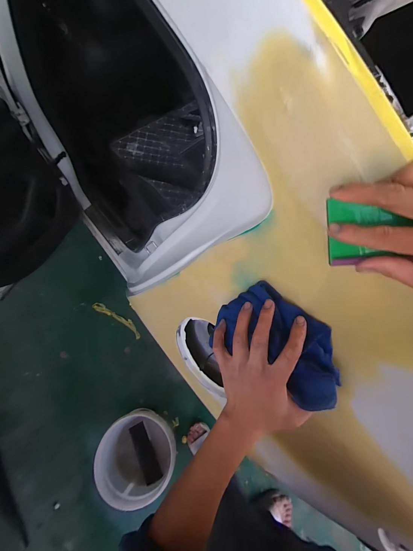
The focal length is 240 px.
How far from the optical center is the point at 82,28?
0.837 m

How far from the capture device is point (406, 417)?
0.296m

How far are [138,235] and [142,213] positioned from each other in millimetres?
109

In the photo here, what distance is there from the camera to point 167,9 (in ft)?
0.971

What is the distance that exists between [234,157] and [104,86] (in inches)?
40.04

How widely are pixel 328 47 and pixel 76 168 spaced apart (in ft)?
4.013

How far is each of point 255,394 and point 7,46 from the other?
1.234 metres

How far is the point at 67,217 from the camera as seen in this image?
127.8 centimetres

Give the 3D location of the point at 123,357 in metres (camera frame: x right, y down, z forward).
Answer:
(-0.600, 0.597, 1.720)

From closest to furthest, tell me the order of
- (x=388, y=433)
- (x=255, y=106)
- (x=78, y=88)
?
(x=255, y=106) → (x=388, y=433) → (x=78, y=88)

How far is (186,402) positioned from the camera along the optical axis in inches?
48.43

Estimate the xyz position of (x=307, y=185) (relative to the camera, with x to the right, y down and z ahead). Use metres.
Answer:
(0.117, -0.104, 0.274)

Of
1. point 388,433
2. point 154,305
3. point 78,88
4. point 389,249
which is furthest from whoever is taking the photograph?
point 78,88

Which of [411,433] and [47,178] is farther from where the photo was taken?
[47,178]

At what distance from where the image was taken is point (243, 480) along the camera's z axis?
1085 millimetres

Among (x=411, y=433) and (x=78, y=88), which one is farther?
(x=78, y=88)

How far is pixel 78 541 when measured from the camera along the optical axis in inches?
38.54

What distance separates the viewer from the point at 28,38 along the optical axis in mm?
752

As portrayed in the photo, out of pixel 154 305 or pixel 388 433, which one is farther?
pixel 154 305

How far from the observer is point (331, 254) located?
0.841ft

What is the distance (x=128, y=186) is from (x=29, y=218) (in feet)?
1.472

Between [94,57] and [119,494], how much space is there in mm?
1658

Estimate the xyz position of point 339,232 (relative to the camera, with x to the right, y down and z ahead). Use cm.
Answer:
(13.2, -4.3, 23.5)
